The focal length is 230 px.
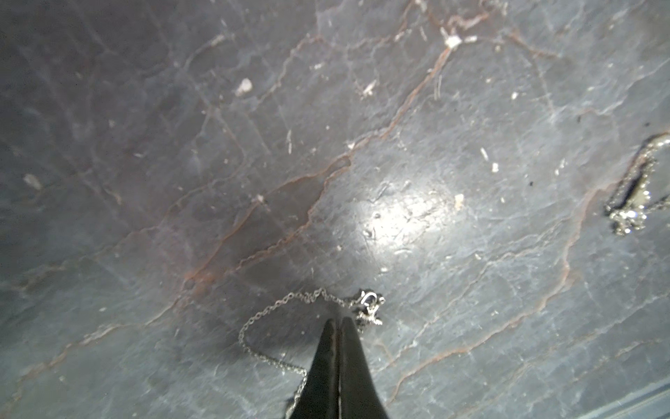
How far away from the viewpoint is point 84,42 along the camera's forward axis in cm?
6.6

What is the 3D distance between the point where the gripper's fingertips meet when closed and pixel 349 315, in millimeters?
9

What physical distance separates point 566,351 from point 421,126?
0.145m

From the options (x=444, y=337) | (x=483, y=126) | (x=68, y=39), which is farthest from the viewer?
(x=444, y=337)

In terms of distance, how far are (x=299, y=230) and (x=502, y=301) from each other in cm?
10.2

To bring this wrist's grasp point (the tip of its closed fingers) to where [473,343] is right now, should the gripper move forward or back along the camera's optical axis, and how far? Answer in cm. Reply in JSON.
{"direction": "forward", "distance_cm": 2.1}

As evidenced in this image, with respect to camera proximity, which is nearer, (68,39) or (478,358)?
(68,39)

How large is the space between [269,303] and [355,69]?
0.087 metres

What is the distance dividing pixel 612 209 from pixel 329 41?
14.3 centimetres

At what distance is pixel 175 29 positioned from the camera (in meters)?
0.068

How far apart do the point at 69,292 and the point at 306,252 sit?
83 millimetres

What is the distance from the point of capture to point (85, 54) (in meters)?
0.066

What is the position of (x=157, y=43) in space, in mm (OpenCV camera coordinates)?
(-53, -44, 68)

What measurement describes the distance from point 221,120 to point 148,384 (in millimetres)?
104

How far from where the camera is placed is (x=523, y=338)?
0.395 feet

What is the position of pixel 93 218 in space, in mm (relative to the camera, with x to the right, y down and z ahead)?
(-81, 5, 77)

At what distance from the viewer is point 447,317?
0.109 metres

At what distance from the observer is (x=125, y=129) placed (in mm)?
72

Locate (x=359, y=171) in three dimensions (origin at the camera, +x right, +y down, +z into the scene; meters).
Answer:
(0.008, -0.011, 0.086)

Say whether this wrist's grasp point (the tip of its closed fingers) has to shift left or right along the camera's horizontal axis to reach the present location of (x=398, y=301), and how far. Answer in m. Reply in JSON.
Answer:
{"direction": "right", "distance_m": 0.027}

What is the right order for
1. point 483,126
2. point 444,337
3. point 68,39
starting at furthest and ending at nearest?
point 444,337
point 483,126
point 68,39

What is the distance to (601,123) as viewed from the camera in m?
0.097

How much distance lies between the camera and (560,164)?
98 millimetres

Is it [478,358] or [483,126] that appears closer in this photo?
[483,126]

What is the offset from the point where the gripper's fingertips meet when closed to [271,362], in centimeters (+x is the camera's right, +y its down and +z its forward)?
(-2.9, 1.4, 0.6)

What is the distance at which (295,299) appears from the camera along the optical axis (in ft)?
0.313

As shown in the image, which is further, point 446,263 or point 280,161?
point 446,263
